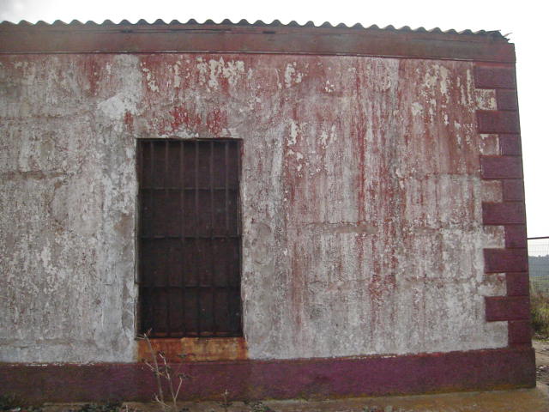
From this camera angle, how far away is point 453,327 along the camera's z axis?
4.96m

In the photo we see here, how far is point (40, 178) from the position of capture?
15.8 feet

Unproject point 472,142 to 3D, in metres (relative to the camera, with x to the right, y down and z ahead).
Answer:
(2.19, -0.71, 5.16)

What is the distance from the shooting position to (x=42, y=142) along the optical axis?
4.83 meters

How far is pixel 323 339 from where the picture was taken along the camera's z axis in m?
4.82

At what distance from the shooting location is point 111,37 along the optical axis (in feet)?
16.1

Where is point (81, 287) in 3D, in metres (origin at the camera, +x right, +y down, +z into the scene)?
(-1.96, 0.82, 4.73)

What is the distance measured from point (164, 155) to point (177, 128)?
0.32 meters

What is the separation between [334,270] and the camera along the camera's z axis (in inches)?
192

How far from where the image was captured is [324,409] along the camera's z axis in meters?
4.56

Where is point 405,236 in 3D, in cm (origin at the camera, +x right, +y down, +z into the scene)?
(140, 33, 499)

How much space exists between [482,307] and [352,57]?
3044mm

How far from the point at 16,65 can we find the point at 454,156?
188 inches

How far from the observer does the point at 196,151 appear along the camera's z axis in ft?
16.1

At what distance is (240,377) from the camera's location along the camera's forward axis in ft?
15.4

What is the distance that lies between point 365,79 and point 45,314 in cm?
415

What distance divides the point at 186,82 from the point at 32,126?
1.66m

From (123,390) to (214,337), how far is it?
1.02m
